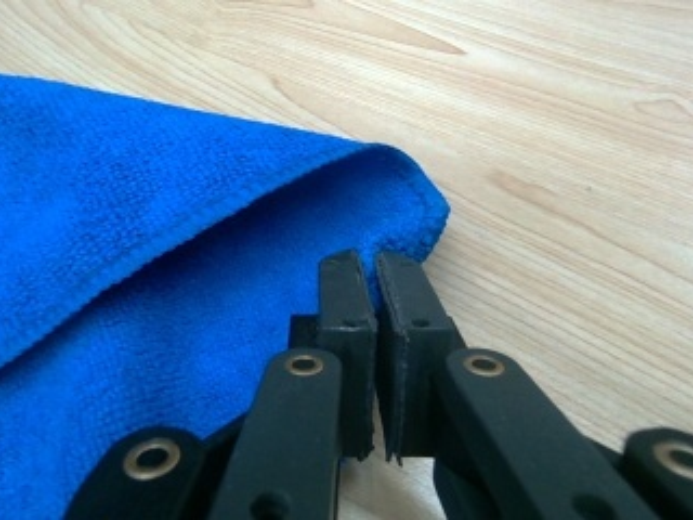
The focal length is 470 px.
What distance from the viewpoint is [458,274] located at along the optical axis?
0.443 feet

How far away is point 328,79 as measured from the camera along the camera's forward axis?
0.594 feet

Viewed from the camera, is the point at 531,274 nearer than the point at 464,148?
Yes

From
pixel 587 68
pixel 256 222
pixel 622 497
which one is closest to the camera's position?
pixel 622 497

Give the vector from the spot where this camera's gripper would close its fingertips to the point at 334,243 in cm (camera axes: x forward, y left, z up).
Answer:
(0.7, 0.6, 1.1)

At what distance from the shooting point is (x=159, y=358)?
3.68 inches

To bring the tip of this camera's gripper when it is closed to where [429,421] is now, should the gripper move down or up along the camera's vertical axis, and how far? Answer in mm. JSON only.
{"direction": "down", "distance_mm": 20}

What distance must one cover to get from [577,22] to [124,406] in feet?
0.695

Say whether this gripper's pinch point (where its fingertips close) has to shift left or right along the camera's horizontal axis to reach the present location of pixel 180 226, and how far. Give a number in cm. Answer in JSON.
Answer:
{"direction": "left", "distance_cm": 3.6}

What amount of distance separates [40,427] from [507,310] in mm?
111

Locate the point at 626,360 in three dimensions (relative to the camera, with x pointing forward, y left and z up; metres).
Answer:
(0.121, -0.070, -0.025)

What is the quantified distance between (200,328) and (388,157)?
6.1 centimetres

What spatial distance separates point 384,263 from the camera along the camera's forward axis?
9.9 cm

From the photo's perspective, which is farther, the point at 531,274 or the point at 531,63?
the point at 531,63

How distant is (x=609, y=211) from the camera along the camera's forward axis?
145mm

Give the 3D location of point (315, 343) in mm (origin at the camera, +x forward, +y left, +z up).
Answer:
(84, 6, -15)

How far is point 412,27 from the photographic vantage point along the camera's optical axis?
0.644ft

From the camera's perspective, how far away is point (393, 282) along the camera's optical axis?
0.296 feet

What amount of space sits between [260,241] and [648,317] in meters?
0.103

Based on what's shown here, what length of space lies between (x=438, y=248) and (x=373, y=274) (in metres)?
0.038

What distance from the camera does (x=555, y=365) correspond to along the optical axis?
120 mm

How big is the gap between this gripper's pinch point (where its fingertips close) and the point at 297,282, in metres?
0.016

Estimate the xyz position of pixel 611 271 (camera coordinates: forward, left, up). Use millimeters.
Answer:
(134, -74, -3)

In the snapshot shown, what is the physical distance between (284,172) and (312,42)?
0.122 metres

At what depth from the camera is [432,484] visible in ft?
0.350

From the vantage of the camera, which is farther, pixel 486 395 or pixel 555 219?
pixel 555 219

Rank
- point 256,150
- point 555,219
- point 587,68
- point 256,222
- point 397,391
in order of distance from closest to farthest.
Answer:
point 397,391
point 256,150
point 256,222
point 555,219
point 587,68
